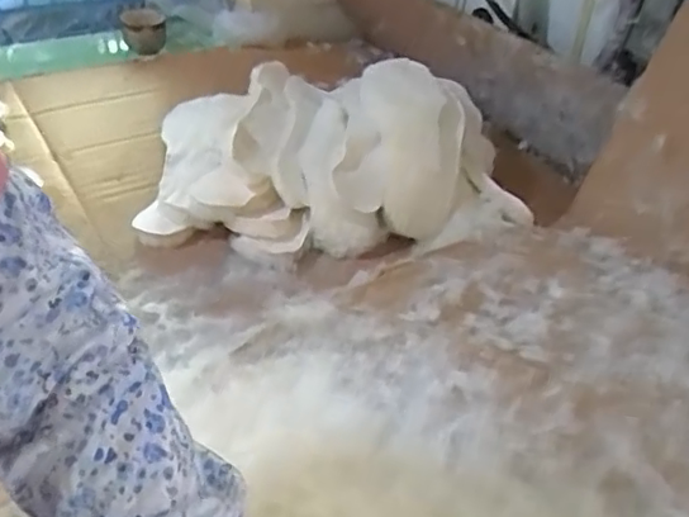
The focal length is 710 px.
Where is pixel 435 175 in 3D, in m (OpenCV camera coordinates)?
(0.086, -0.079, 0.678)

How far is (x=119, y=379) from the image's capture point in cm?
30.3

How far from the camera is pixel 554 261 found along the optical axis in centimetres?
66.3

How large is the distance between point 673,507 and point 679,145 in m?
0.357

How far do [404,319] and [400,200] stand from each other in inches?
6.72

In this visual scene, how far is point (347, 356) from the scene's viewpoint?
0.573 meters

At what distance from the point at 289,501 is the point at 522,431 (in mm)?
173

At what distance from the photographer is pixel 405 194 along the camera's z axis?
0.698 metres

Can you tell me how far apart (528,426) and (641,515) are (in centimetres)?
9.0

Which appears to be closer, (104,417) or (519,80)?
(104,417)

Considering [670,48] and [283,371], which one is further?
[670,48]

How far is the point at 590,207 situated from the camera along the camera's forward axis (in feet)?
2.411

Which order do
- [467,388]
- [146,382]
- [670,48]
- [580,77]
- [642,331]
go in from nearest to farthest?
[146,382] < [467,388] < [642,331] < [670,48] < [580,77]

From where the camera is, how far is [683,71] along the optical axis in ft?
2.219

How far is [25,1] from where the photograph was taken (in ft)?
3.486

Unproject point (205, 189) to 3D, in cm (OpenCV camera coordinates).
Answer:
(-13.6, -6.8, 69.7)

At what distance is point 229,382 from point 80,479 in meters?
0.249

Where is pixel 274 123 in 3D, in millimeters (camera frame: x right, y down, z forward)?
(-79, -153, 803)

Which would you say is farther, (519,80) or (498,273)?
(519,80)

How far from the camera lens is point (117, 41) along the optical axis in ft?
3.632

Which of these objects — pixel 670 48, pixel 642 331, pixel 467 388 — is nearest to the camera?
pixel 467 388

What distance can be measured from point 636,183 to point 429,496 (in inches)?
15.79

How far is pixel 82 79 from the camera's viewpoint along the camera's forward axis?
3.143 feet
